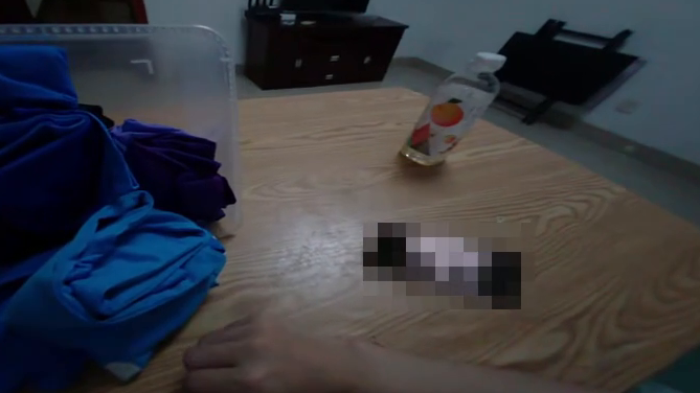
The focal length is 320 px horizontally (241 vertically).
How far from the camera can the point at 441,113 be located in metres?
0.539

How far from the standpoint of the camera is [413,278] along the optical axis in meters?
0.420

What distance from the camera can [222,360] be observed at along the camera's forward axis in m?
0.225

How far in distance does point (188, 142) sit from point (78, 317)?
0.779 feet

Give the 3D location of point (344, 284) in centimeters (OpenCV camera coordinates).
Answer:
(-1.1, 13.2, 38.8)

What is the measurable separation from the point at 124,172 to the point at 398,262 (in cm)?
32.8

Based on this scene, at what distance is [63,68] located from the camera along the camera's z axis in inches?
8.42

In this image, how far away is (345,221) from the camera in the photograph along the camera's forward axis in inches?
18.35

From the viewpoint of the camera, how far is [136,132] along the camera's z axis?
300mm

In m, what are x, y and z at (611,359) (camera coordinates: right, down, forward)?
(0.250, 0.213, 0.418)

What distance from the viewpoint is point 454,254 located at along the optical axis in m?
0.416

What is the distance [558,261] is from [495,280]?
0.129 metres

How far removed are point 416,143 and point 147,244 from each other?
48.5cm

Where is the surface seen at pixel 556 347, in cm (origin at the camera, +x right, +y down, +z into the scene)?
(19.7, 20.0, 40.4)

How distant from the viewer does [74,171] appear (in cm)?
23.7

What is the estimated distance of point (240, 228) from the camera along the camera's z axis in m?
0.404

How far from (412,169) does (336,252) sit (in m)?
0.277
